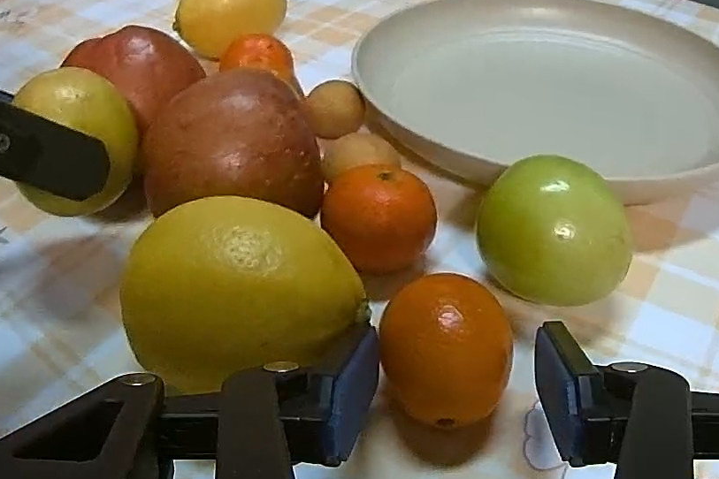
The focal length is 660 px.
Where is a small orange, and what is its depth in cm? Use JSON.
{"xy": [444, 332], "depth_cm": 13.4}
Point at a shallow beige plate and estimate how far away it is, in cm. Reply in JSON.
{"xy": [478, 86], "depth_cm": 32.5}
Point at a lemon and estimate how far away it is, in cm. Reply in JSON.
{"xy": [233, 285], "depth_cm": 14.7}
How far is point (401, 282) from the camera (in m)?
0.217
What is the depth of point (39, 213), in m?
0.233
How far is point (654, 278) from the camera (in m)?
0.223
